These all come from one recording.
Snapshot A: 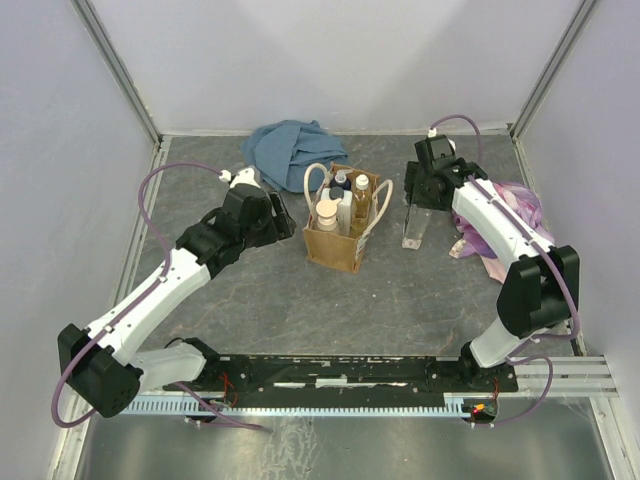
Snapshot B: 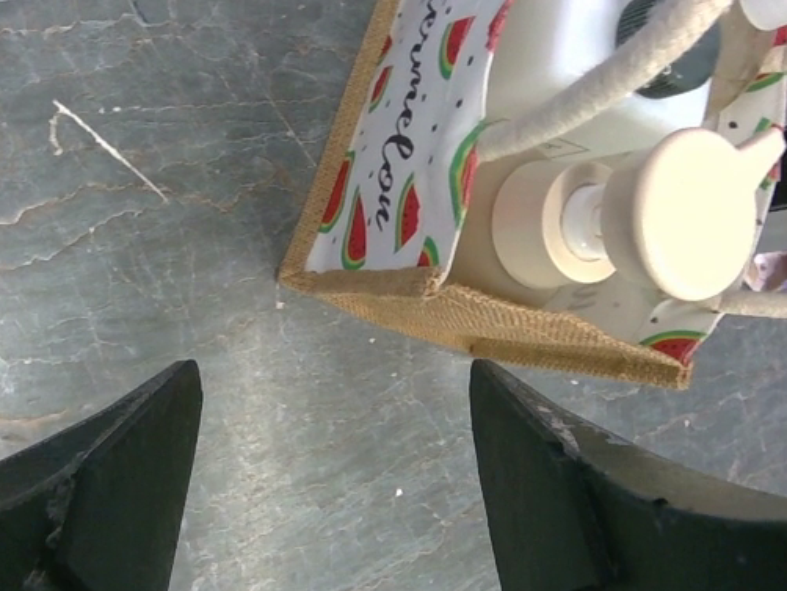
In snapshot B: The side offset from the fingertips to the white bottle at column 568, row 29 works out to 7.8 centimeters to the right.
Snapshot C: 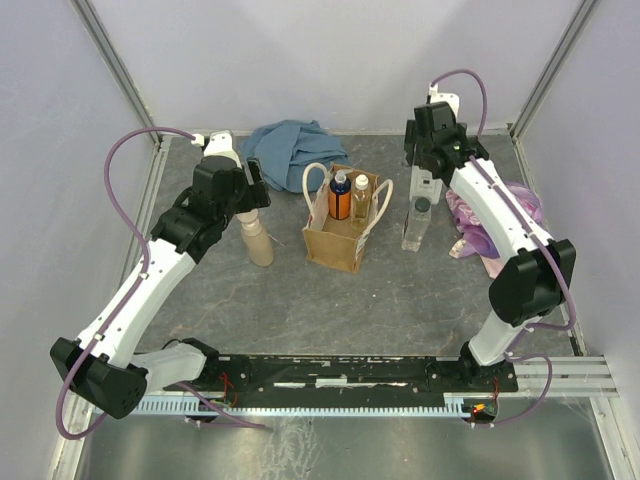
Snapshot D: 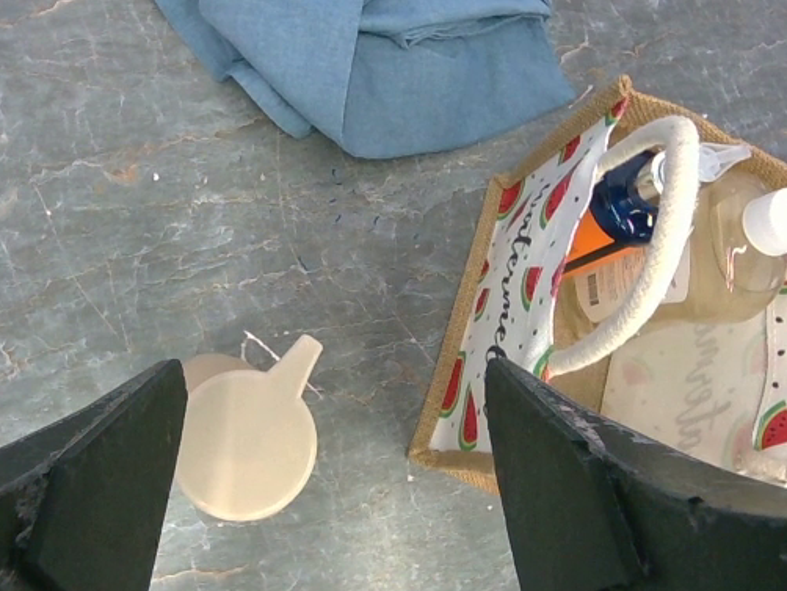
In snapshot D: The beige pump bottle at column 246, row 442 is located 6.4 centimeters from the end effector's fingertips.
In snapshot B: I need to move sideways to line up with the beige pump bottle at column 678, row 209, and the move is 9.3 centimeters to the right.
